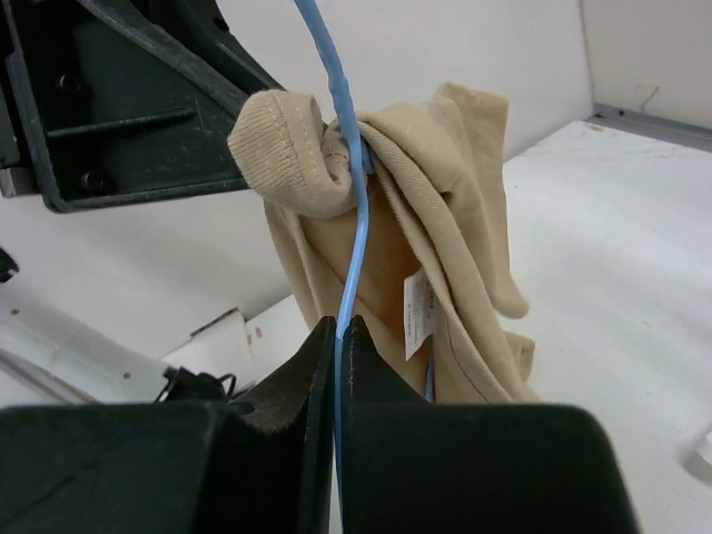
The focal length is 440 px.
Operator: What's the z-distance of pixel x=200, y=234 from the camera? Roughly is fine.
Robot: 69 cm
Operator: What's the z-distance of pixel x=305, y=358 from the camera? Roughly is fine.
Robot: 11 cm
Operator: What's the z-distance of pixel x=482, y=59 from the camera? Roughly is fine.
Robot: 70 cm
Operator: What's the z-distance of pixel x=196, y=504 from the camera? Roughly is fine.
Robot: 3 cm
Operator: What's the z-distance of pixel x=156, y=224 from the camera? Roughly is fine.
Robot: 66 cm
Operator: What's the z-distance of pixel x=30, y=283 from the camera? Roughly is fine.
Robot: 65 cm
